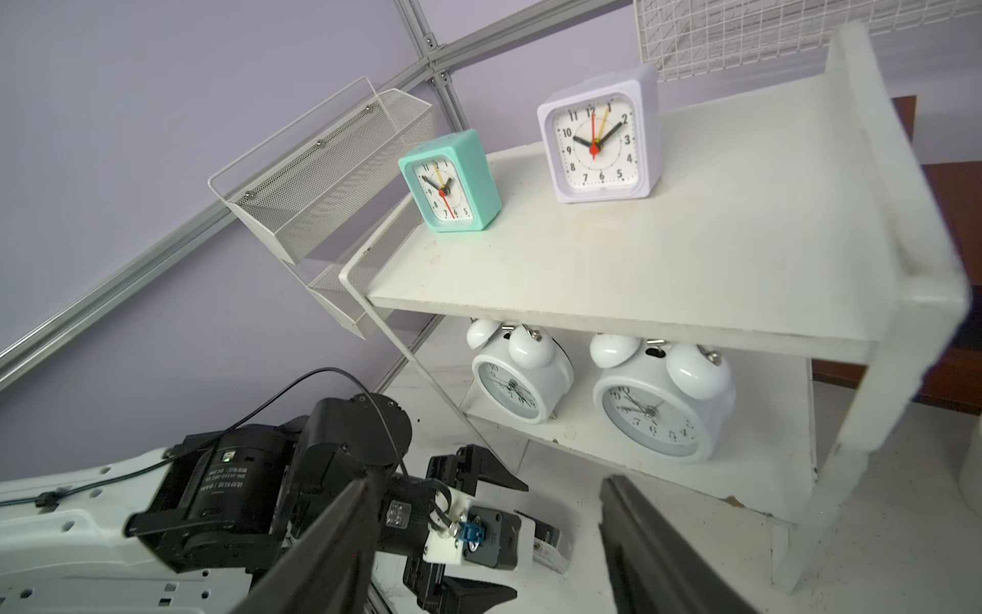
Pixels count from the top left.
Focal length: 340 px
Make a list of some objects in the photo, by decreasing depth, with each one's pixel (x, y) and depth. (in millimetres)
- white mesh basket: [293, 189]; 573 mm
- white twin bell clock: [520, 368]; 278 mm
- turquoise alarm clock: [448, 177]; 248 mm
- white metal shelf: [763, 458]; 241 mm
- white twin bell clock: [675, 402]; 213 mm
- white metal shelf: [764, 226]; 156 mm

